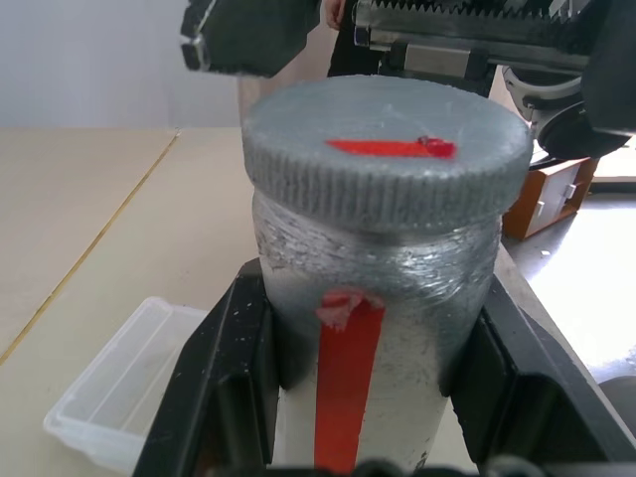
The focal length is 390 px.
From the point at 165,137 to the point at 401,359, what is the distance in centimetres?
60.3

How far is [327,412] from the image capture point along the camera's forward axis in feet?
0.243

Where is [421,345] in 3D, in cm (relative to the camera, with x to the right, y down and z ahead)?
(1.7, 1.7, 6.3)

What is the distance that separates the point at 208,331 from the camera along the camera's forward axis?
0.066 m

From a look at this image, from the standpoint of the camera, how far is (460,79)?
98 mm

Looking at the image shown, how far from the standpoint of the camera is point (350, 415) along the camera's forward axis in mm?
73

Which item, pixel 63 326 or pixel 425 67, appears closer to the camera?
pixel 425 67

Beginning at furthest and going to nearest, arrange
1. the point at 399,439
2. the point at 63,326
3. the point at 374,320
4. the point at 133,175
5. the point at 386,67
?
the point at 133,175 > the point at 63,326 > the point at 386,67 > the point at 399,439 > the point at 374,320

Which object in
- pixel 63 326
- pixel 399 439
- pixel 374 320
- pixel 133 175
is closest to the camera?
pixel 374 320

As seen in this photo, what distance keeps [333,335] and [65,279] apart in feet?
1.093

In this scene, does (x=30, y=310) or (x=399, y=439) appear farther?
(x=30, y=310)

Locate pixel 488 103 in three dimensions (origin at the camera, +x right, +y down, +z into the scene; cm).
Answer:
(3.1, -2.5, 7.0)

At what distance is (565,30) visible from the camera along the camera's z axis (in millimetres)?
80

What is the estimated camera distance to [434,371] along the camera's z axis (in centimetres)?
6.9

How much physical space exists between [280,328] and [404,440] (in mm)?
37

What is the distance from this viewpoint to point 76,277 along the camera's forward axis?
322 millimetres

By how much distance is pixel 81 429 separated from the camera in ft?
0.600

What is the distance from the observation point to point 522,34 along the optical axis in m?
0.085

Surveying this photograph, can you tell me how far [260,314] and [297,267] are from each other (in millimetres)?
14

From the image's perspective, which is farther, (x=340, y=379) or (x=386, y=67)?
(x=386, y=67)

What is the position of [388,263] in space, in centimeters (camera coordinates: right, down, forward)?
(1.0, 0.3, 5.5)

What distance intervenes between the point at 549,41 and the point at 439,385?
76 mm
